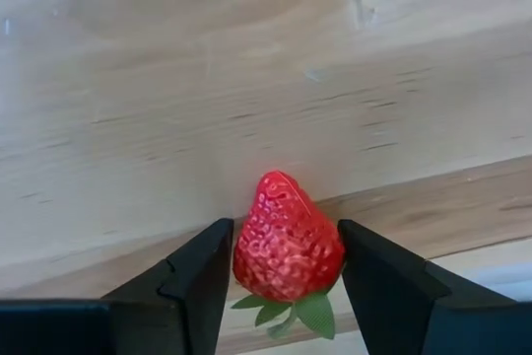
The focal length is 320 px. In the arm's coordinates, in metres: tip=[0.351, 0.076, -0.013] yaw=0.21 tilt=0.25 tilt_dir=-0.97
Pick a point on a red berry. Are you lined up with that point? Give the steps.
Red berry: at (290, 247)
Where the gripper would land: (290, 236)
Offset right in the picture ≈ -0.005 m
Offset up in the picture ≈ 0.016 m, ignoring height (the point only appears below the landing spot because of the viewpoint)
Picture right, in the arm's axes = (cos(yaw), sin(yaw)) = (cos(0.21), sin(0.21)) = (0.978, 0.208)
Picture up, in the arm's axes = (-sin(yaw), cos(yaw)) = (-0.208, 0.978)
Move = offset right · picture right + offset up · picture up = -0.005 · (0.978, 0.208) + 0.016 · (-0.208, 0.978) = (-0.008, 0.015) m
New position = tip + move = (0.351, 0.076) + (-0.008, 0.015) = (0.343, 0.091) m
Distance to move = √((-0.008)² + 0.015²) = 0.017 m
Lined up (within 0.02 m)? 0.017 < 0.02, so yes
